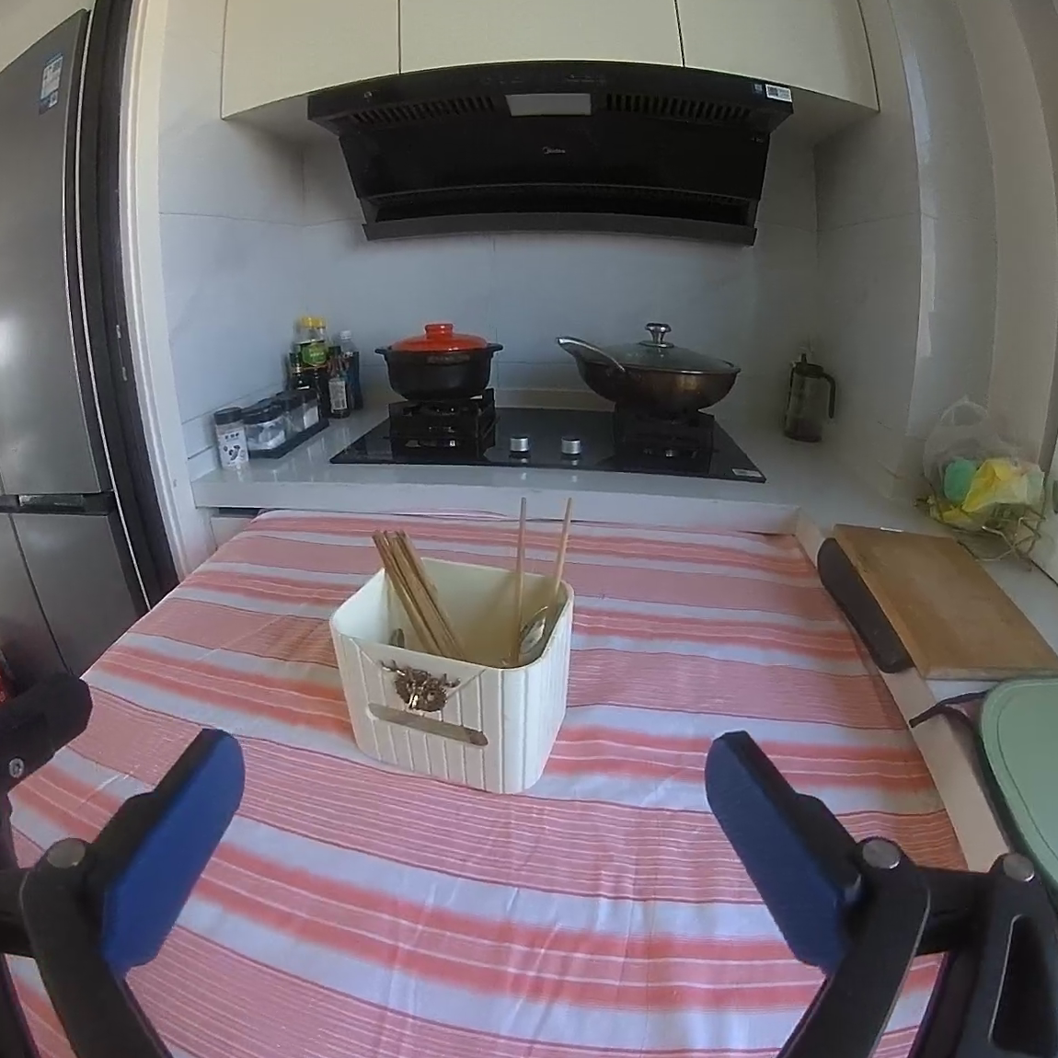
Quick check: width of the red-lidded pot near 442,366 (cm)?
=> About 20.6 centimeters
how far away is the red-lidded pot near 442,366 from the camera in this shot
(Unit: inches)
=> About 39.7 inches
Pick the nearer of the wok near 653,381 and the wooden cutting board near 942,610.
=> The wooden cutting board
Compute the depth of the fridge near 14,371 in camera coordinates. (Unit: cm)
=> About 84.3 centimeters
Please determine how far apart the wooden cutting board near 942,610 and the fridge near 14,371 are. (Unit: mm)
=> About 1582 millimeters
